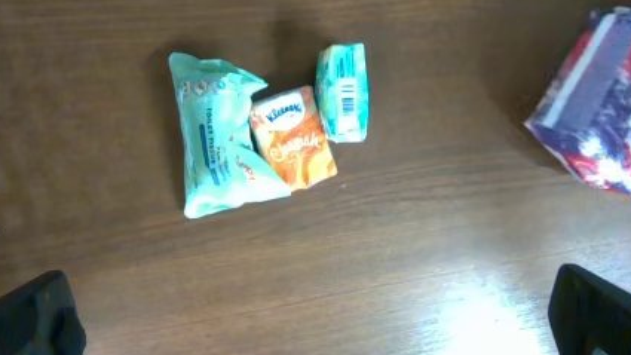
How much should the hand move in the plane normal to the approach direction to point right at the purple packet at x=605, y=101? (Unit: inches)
right by 9.4 in, down by 3.4 in
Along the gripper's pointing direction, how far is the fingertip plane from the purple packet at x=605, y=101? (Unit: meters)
0.293 m
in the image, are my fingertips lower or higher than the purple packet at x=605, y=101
lower
